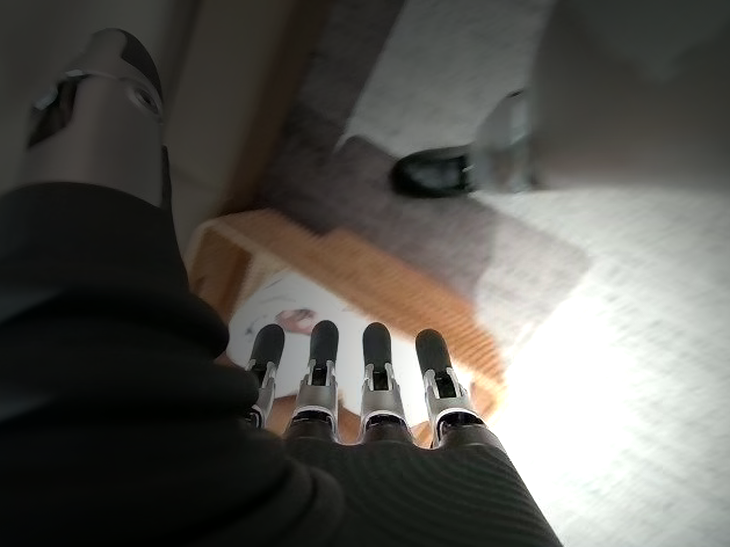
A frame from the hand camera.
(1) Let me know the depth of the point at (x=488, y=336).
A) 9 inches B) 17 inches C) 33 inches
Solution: B
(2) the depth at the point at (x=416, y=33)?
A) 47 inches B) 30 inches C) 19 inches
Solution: C
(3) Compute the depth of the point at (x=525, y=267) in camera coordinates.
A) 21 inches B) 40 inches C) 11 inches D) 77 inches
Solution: A
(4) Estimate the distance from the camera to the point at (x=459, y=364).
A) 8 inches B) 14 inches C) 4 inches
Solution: B
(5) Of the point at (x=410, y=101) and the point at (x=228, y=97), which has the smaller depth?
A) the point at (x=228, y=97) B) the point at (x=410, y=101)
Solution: A
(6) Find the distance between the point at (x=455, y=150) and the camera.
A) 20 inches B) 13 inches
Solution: A
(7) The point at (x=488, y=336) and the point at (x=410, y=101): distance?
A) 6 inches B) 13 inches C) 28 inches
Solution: B
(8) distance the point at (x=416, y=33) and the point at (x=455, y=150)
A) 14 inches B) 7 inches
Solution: B
